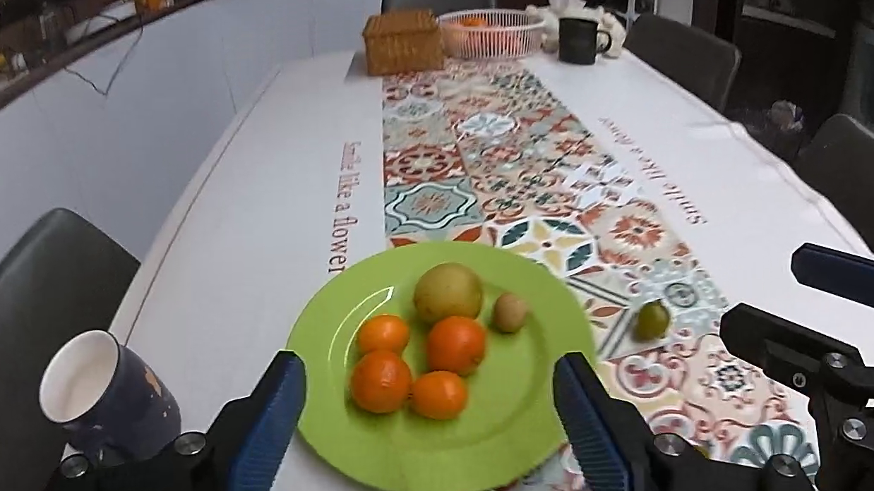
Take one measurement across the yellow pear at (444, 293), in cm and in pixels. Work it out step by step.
Real size ≈ 5.0 cm
Opposite edges: (413, 298), (482, 287)
Apparent size = √((482 - 413)² + (298 - 287)²) = 70 px
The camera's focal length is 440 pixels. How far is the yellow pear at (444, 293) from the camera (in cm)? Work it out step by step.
Distance = focal length × real size / apparent size = 440 × 5.0 / 70 = 31.4 cm
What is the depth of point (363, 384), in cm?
25.6
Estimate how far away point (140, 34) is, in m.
1.032
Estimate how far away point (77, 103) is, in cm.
77.8
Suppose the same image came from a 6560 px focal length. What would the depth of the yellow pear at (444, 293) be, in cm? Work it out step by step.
Distance = focal length × real size / apparent size = 6560 × 5.0 / 70 = 468.6 cm
